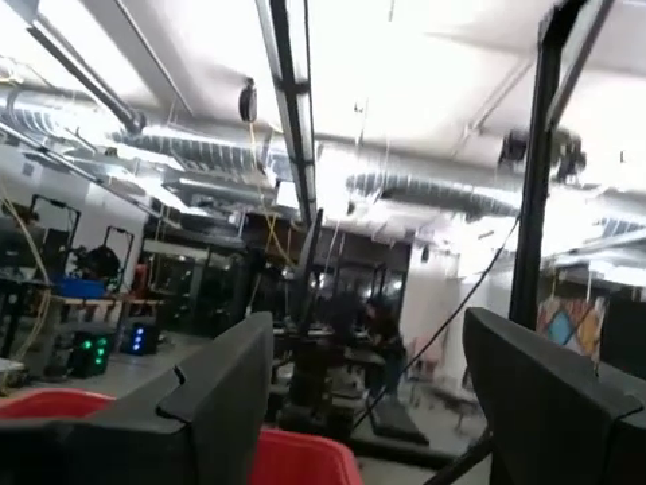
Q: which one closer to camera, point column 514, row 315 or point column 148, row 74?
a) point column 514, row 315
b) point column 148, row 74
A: a
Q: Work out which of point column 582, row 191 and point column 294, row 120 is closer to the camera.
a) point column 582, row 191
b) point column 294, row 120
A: b
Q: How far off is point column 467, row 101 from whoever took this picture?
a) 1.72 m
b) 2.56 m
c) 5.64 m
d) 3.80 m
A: d
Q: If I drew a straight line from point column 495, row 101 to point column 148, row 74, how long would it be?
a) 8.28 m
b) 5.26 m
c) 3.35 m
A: c
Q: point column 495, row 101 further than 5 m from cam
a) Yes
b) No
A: b
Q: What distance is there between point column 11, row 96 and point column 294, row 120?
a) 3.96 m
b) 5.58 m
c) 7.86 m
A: a
